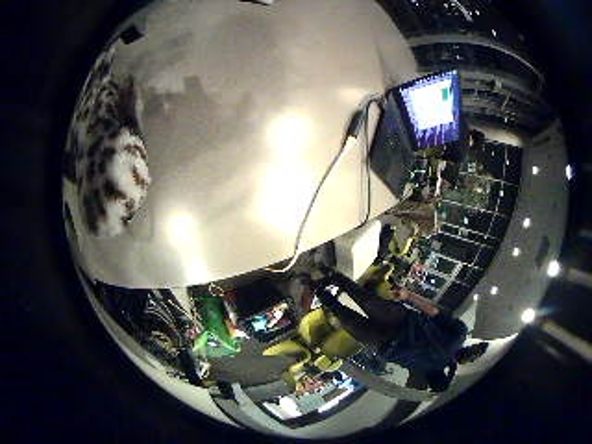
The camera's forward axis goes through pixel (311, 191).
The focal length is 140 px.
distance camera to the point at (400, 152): 0.434 m.
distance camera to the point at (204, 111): 0.110 m.
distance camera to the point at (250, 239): 0.173 m.
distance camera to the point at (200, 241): 0.129 m.
